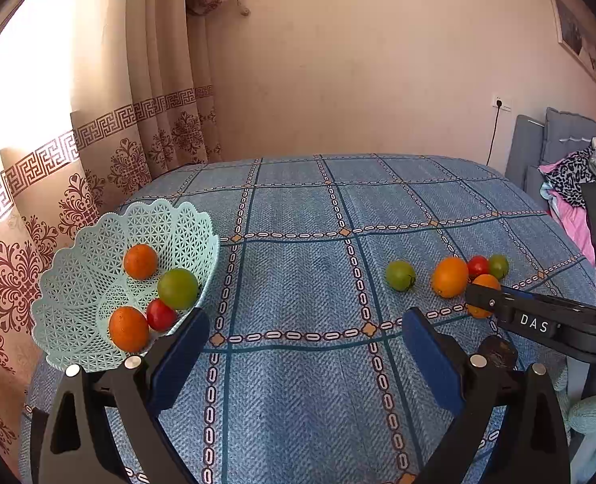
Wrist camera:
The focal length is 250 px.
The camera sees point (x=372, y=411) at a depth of 5.3 in.
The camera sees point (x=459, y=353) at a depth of 2.7 in.
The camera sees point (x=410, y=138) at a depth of 41.1 in.
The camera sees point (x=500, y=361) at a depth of 4.7 in.
